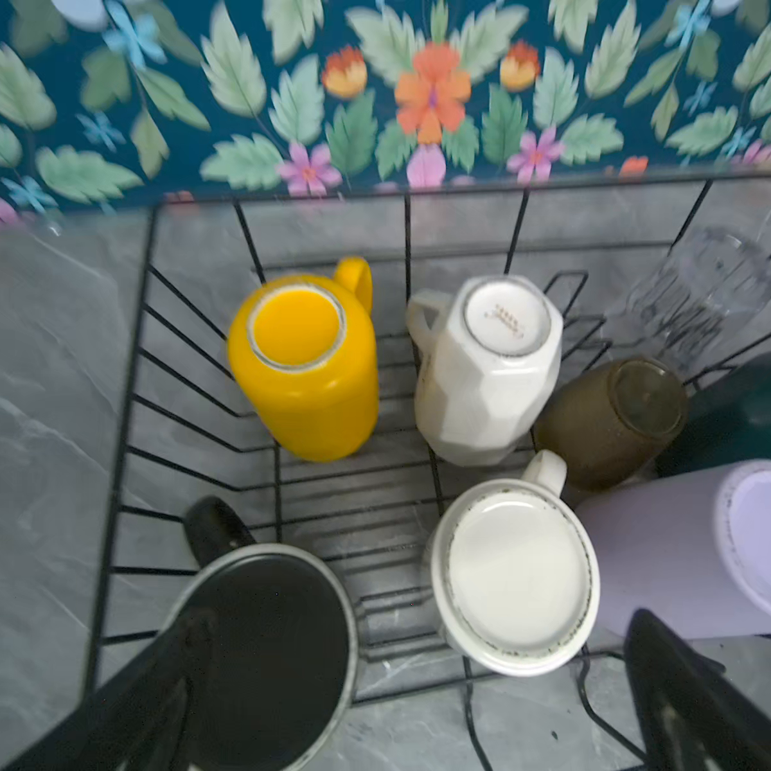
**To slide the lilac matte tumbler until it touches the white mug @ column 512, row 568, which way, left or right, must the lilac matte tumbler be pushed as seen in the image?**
left

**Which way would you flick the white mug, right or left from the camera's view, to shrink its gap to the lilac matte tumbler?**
right

